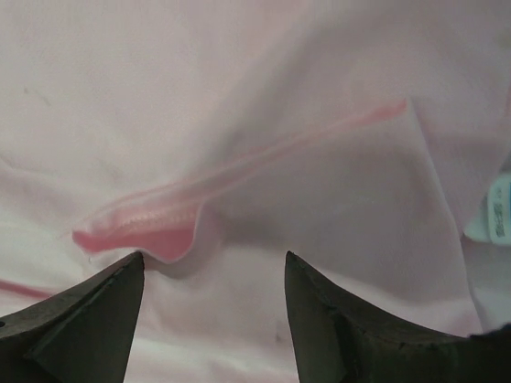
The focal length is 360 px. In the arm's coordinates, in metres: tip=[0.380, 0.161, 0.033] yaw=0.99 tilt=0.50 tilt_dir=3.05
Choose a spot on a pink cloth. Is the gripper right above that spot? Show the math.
Pink cloth: at (216, 136)
Spot straight below the gripper: (224, 240)
Gap right in the picture ~ -0.003 m
Gap up in the picture ~ 0.048 m
Picture right, in the arm's axes = (cos(yaw), sin(yaw)) = (cos(0.99), sin(0.99)) = (0.549, 0.836)
Picture up, in the arm's axes = (-sin(yaw), cos(yaw)) = (-0.836, 0.549)
Move = gap right * picture right + gap up * picture up = -0.003 * (0.549, 0.836) + 0.048 * (-0.836, 0.549) = (-0.042, 0.024) m
New position = tip + move = (0.380, 0.161) + (-0.042, 0.024) = (0.338, 0.185) m
Length of the move = sqrt((-0.042)**2 + 0.024**2) = 0.048 m
Lined up (within 0.02 m)? 0.048 >= 0.02, so no
